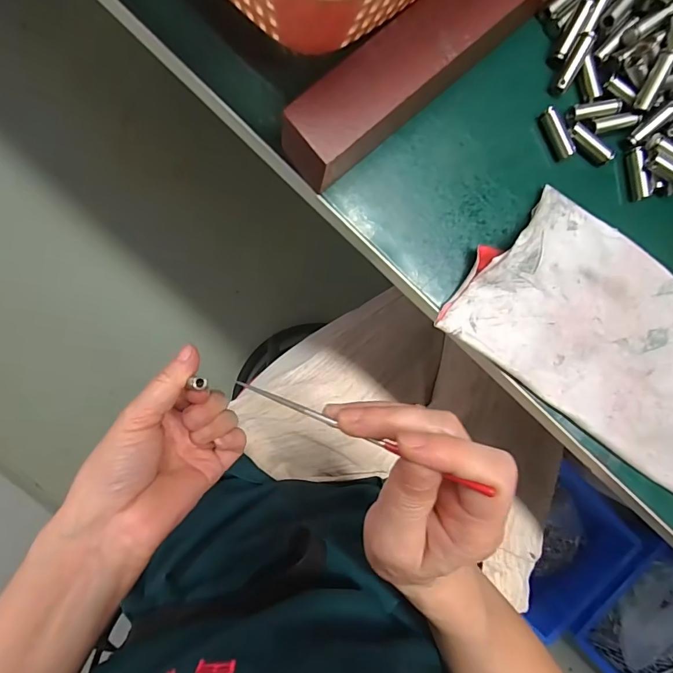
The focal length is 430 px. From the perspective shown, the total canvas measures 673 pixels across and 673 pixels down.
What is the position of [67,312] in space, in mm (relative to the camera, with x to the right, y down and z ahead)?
(-662, -59, 1058)

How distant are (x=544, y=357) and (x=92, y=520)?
23.5 cm

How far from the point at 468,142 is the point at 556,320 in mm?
96

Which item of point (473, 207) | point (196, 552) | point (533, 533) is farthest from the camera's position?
point (533, 533)

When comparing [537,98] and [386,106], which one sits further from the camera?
[537,98]

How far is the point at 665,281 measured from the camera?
0.680 feet

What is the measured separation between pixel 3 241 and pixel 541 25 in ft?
3.776

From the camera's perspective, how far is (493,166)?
0.207 meters

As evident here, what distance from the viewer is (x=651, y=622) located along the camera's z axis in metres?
0.929

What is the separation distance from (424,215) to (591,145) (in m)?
0.087

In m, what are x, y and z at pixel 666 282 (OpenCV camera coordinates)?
(0.160, -0.026, 0.208)

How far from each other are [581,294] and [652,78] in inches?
4.04

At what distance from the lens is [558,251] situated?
19.7 centimetres

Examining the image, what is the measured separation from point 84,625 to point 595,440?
26.9 centimetres

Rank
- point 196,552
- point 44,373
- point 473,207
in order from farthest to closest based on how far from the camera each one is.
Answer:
point 44,373
point 196,552
point 473,207

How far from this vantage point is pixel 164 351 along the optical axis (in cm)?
110.1

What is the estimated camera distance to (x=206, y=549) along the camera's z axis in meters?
0.305

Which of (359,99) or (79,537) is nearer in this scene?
(359,99)

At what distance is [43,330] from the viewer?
1.031 metres

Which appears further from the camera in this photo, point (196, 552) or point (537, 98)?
point (196, 552)

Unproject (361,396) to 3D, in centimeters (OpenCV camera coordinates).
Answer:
(2.2, 5.3, 37.9)

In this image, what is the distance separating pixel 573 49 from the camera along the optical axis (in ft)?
0.657

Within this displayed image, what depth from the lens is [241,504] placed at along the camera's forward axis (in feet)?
1.052
